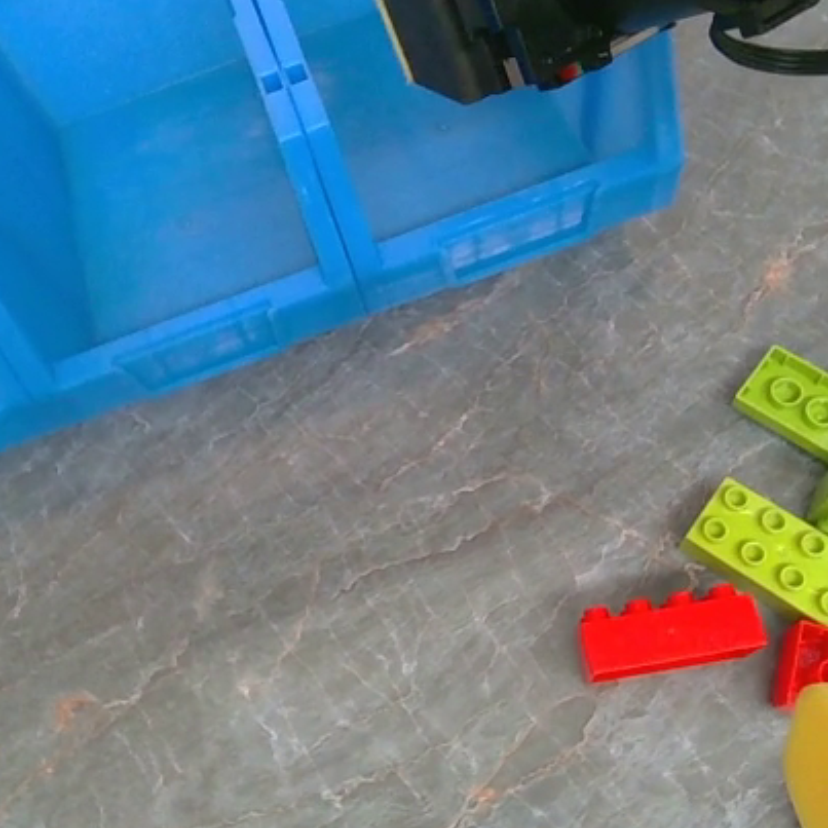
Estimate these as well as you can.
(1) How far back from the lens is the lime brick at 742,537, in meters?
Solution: About 0.317 m.
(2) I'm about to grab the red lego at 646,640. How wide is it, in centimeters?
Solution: roughly 2.3 cm
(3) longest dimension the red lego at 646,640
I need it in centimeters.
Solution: Probably 6.5 cm.
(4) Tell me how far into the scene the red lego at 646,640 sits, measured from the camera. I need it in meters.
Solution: About 0.295 m from the camera.
